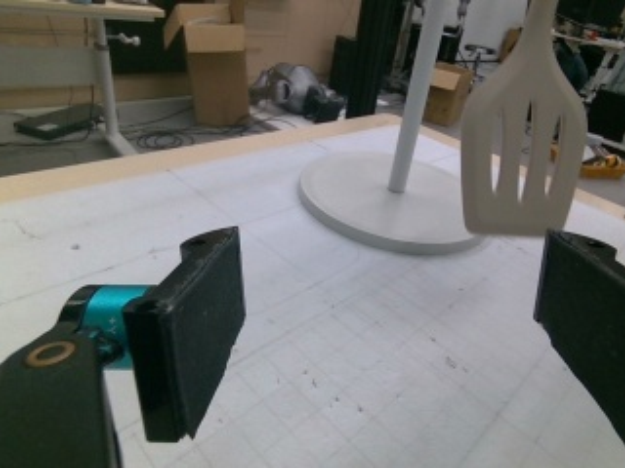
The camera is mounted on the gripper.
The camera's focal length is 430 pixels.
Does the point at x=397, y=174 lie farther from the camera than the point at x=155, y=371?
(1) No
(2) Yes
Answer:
2
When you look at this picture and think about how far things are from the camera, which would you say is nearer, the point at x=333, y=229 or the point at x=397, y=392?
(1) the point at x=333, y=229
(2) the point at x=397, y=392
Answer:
2
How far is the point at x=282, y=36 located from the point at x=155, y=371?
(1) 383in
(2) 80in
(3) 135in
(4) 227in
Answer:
3
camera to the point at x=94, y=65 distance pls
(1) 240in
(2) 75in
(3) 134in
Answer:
2
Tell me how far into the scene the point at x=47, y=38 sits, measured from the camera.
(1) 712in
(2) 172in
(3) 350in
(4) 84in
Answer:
4
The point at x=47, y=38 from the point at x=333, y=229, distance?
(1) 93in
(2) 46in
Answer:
1
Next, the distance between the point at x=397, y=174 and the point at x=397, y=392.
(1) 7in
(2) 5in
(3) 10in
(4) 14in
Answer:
3
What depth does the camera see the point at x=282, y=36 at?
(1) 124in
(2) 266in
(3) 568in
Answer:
1
